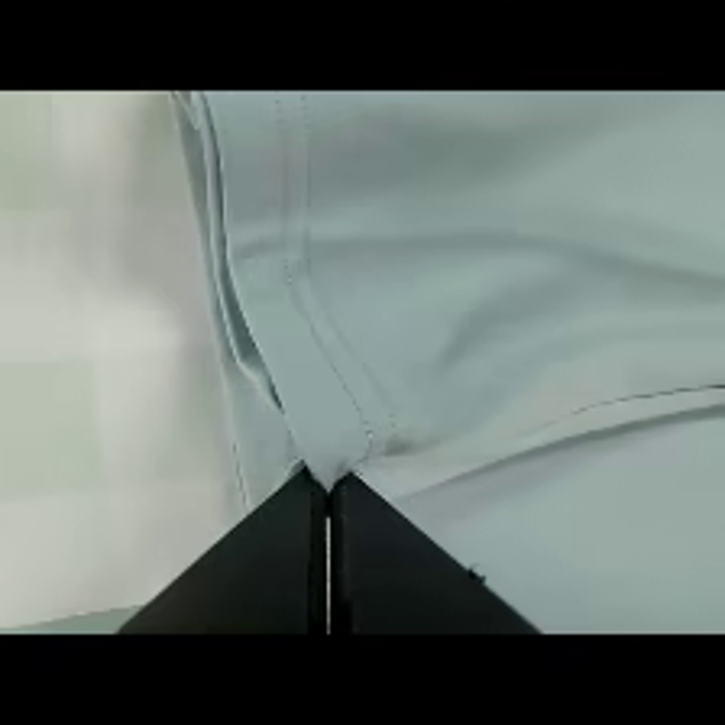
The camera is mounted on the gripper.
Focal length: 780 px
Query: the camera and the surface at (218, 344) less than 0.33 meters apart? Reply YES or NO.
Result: YES
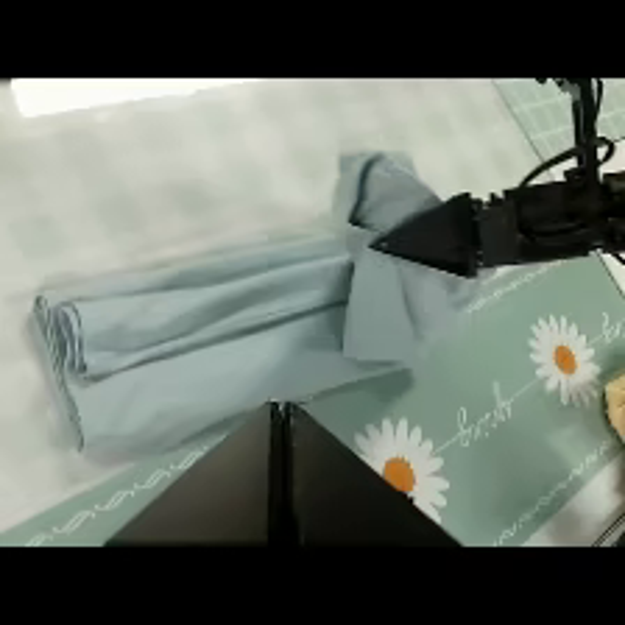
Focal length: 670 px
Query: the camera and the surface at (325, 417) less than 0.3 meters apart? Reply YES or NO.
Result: NO
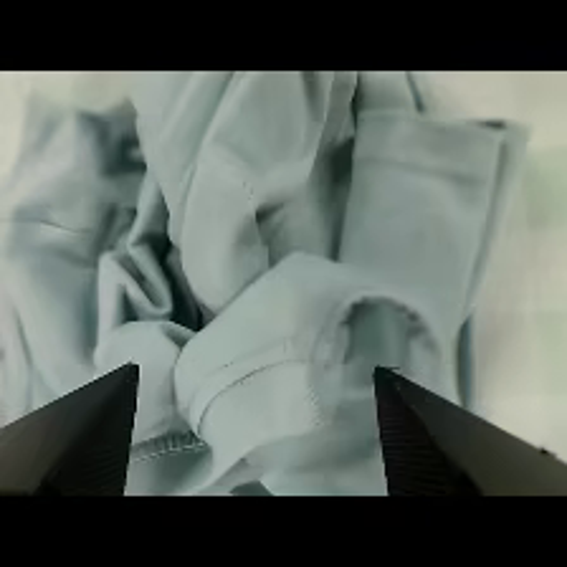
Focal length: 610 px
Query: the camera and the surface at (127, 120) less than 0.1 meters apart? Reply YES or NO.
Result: NO
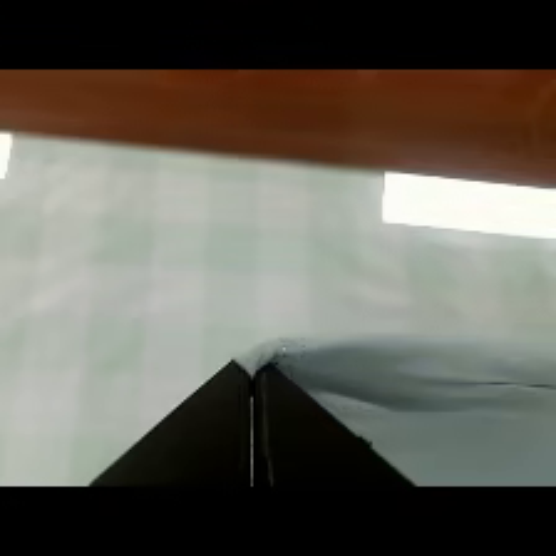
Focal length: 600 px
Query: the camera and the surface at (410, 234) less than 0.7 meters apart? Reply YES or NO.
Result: YES
